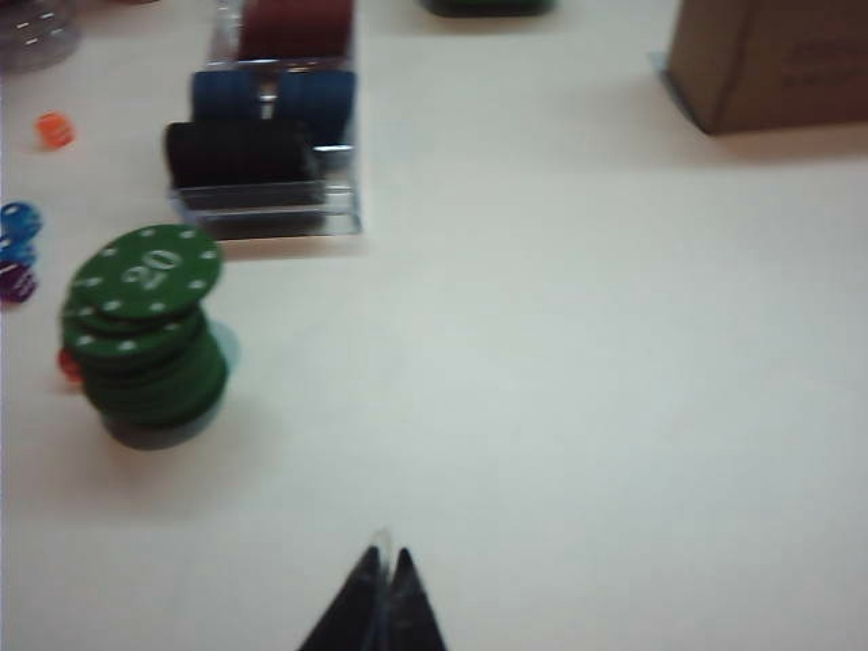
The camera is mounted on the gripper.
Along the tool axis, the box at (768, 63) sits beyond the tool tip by 0.242 meters.
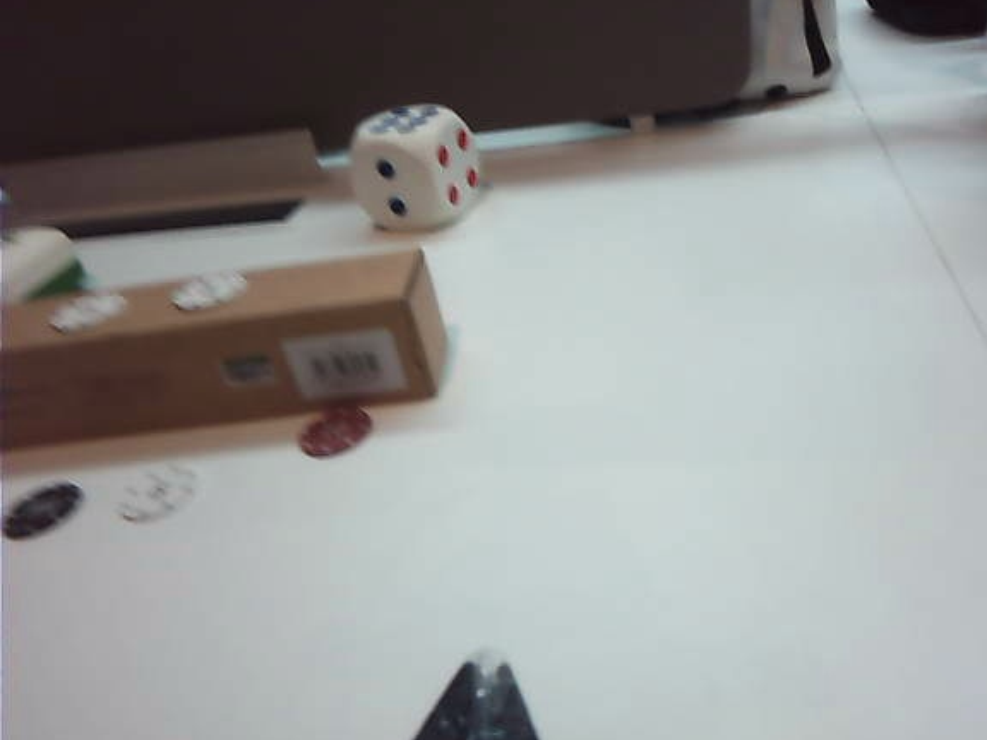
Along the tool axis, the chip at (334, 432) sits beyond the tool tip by 0.278 meters.
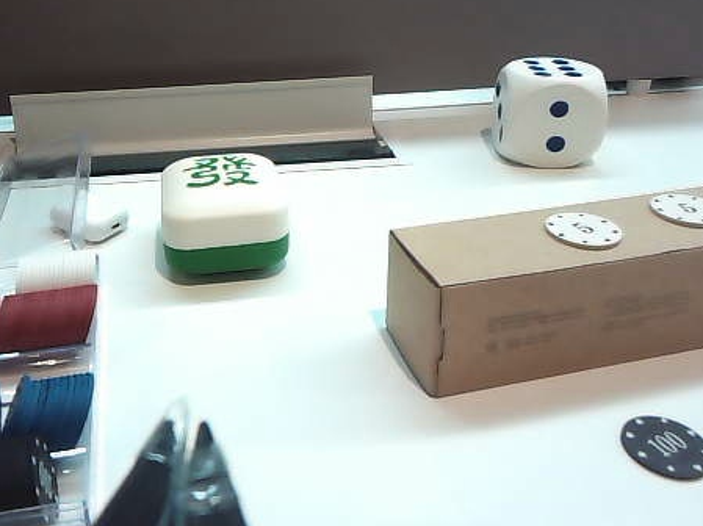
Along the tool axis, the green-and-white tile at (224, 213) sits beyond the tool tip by 0.327 meters.
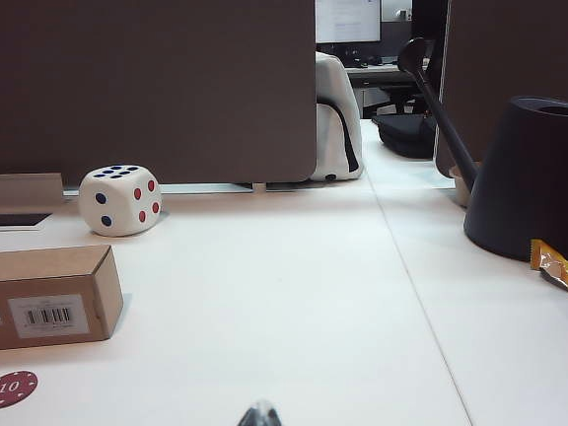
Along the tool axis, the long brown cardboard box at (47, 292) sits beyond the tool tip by 0.235 meters.
